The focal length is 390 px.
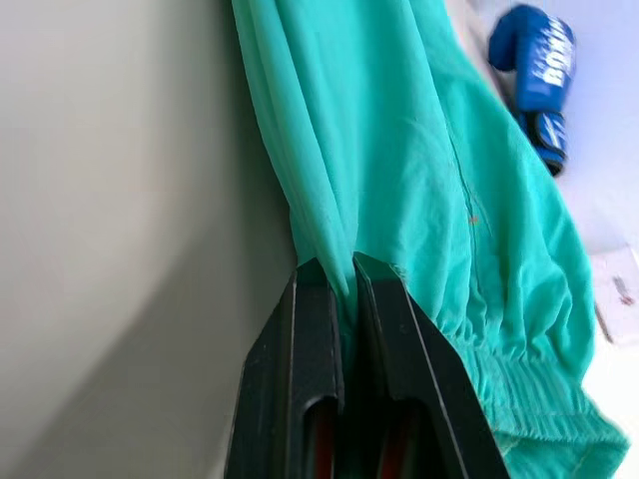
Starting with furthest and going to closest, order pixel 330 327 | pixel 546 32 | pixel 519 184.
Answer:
1. pixel 546 32
2. pixel 519 184
3. pixel 330 327

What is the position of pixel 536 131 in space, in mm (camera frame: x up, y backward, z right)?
(161, -599, 333)

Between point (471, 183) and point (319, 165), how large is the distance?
0.103 metres

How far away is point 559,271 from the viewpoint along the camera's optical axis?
161 millimetres

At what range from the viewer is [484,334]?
5.29 inches

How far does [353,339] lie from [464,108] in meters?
0.146

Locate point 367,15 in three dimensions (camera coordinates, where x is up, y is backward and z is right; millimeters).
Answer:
(86, -152, 18)

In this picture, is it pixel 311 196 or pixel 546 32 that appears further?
pixel 546 32

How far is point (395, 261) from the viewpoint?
10.8 cm

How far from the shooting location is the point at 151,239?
0.087 meters

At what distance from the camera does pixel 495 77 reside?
67.4 centimetres

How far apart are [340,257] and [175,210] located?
0.142ft

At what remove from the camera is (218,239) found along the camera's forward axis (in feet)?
0.320

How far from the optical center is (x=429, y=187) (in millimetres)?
126

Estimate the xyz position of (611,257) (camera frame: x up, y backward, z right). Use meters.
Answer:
(-0.031, -0.530, 0.398)

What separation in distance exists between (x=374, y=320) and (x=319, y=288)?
0.012 metres

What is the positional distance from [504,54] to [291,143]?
2.329ft

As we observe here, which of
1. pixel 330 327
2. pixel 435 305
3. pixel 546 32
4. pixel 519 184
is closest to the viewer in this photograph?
pixel 330 327

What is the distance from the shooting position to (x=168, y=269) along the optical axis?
0.087 meters

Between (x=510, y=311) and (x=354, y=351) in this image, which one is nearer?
(x=354, y=351)

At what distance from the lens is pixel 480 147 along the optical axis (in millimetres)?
176

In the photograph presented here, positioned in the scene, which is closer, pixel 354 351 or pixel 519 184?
pixel 354 351
